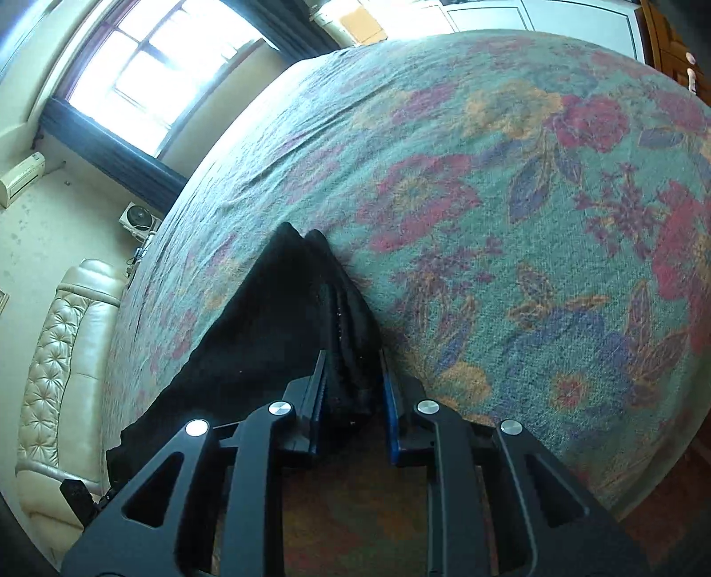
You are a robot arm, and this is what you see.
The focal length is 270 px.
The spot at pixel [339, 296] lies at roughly 15.7 cm from the camera.
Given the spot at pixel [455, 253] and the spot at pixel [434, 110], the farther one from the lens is the spot at pixel [434, 110].
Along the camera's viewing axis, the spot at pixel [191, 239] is 50.0 cm out.
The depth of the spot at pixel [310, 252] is 18.9 cm.
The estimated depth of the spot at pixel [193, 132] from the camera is 228.2 cm.
